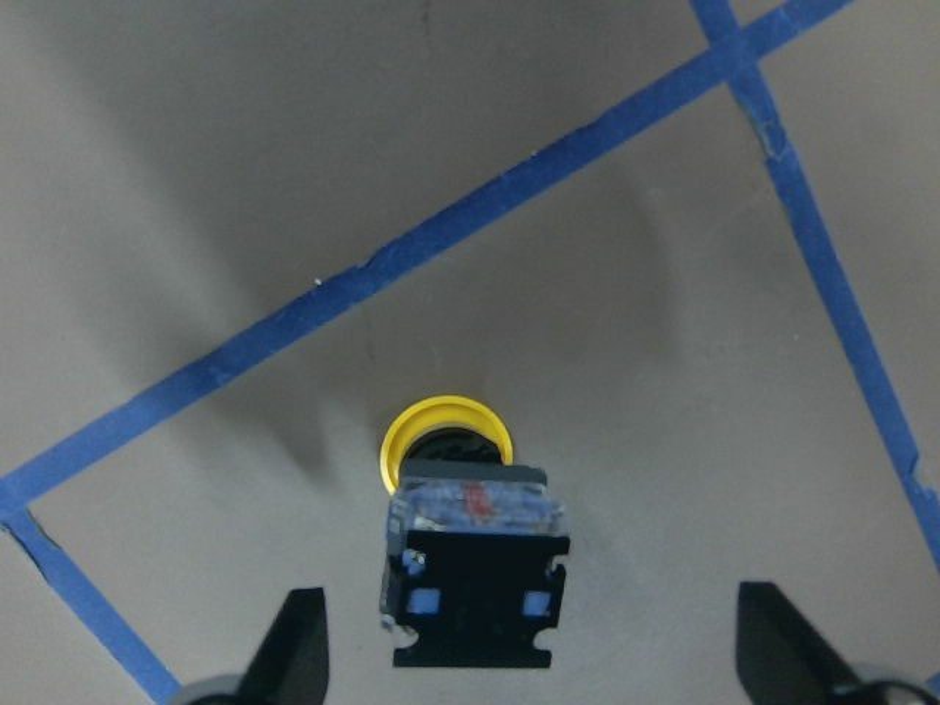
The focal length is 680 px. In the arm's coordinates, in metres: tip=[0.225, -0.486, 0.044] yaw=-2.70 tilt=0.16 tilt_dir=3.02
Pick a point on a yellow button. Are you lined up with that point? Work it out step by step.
Yellow button: pixel (450, 442)
Going straight down, the gripper lands at: (526, 599)
Gap right in the image ≈ -0.015 m
Gap up in the image ≈ 0.030 m
Image right, in the arm's axes = (cos(yaw), sin(yaw)) = (cos(-2.70), sin(-2.70)) = (-0.904, -0.427)
Image up, in the arm's axes = (-sin(yaw), cos(yaw)) = (0.427, -0.904)
Move = gap right × image right + gap up × image up = -0.015 × (-0.904, -0.427) + 0.030 × (0.427, -0.904) = (0.026, -0.021) m
Target = tip + move = (0.225, -0.486) + (0.026, -0.021) = (0.251, -0.507) m
Distance to move = √(0.026² + (-0.021)²) = 0.033 m
Lined up (within 0.02 m)? 0.033 ≥ 0.02, so no
